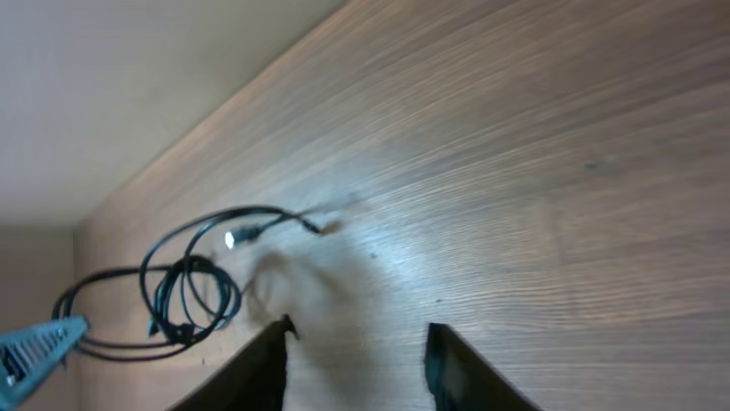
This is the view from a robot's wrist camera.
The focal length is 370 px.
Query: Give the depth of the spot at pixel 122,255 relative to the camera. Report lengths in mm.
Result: Approximately 771 millimeters.
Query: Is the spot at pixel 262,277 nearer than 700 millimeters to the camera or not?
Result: yes
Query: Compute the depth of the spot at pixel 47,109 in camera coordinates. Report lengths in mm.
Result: The spot at pixel 47,109 sits about 506 millimeters away.
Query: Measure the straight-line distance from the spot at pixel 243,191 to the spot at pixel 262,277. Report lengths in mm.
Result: Best guess: 128 millimeters.
